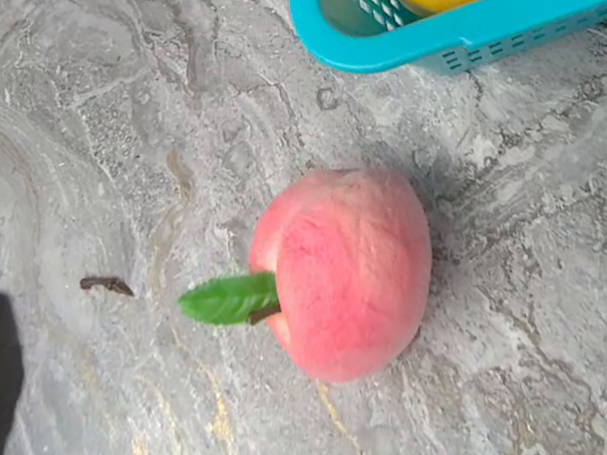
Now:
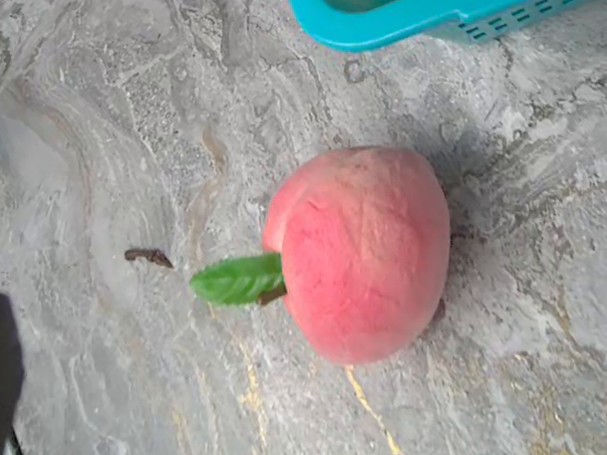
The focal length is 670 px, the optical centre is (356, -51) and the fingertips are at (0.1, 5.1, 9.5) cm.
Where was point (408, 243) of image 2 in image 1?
[400, 260]
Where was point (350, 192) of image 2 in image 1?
[346, 210]
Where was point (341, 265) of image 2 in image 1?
[340, 280]
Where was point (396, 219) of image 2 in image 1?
[390, 237]
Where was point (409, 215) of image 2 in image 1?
[401, 233]
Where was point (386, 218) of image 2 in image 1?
[381, 235]
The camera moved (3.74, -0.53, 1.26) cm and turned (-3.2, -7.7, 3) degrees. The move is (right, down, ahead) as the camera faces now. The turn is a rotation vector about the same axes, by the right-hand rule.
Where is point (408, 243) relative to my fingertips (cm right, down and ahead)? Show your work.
Match in image 1: (400, 260)
Lens distortion: small
Without the rotation = (400, 260) rotated by (3.2, 7.7, -3) degrees = (505, 216)
Parallax in x = 505 - 408 = 97 px
Pixels from centre = 505 - 356 = 149 px
Depth = (focal length × move right - pixels from centre × move ahead) / parallax = (670 × 3.74 - 149 × 1.26) / 97 = (2505.8 - 187.74) / 97 = 2318.06 / 97 = 23.9 cm
Right of the camera ≈ 1.9 cm
Down from the camera ≈ 9.8 cm
Offset = (right, down, depth) - fingertips = (1.9, 9.8, 23.9) - (0.1, 5.1, 9.5) = (1.8, 4.7, 14.4) cm
Between the fingers? no
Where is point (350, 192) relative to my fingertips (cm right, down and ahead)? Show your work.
Match in image 1: (346, 210)
Lens distortion: small
Without the rotation = (346, 210) rotated by (3.2, 7.7, -3) degrees = (448, 168)
Parallax in x = 448 - 350 = 98 px
Pixels from centre = 448 - 356 = 92 px
Depth = (focal length × move right - pixels from centre × move ahead) / parallax = (670 × 3.74 - 92 × 1.26) / 98 = (2505.8 - 115.92) / 98 = 2389.88 / 98 = 24.4 cm
Right of the camera ≈ -0.2 cm
Down from the camera ≈ 8.3 cm
Offset = (right, down, depth) - fingertips = (-0.2, 8.3, 24.4) - (0.1, 5.1, 9.5) = (-0.3, 3.2, 14.9) cm
Between the fingers? no
